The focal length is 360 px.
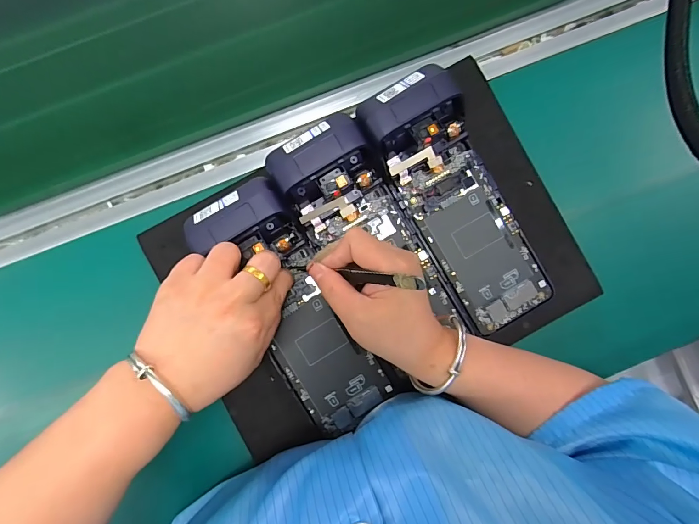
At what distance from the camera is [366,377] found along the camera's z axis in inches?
12.49

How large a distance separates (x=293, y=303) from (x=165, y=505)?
0.25 m

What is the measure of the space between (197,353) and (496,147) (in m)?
0.30

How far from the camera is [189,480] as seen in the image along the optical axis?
1.215 ft

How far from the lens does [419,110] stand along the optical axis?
28.3cm

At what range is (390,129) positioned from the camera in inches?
11.19

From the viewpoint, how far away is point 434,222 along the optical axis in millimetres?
322

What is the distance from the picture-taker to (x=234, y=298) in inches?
9.40

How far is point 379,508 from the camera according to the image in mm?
202

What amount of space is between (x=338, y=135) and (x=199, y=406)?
216 mm

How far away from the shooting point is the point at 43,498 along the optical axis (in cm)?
19.5

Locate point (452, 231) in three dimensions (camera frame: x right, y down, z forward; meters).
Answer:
(0.091, -0.027, 0.322)

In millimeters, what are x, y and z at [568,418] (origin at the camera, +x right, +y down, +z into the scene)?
(153, 109, 255)

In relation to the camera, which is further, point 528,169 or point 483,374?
point 528,169

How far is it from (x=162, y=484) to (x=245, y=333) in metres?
0.25

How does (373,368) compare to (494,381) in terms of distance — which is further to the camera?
(373,368)

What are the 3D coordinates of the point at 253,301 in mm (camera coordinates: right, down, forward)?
(-65, 27, 249)

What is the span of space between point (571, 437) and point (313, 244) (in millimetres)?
237

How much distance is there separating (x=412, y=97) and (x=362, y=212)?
100 millimetres

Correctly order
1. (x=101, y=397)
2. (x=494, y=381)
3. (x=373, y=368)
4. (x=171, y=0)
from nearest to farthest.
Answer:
(x=101, y=397)
(x=494, y=381)
(x=373, y=368)
(x=171, y=0)

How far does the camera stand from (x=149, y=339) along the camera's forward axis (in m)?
0.24

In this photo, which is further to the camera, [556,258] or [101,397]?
[556,258]

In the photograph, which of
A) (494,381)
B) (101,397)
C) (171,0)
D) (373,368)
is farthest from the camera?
(171,0)
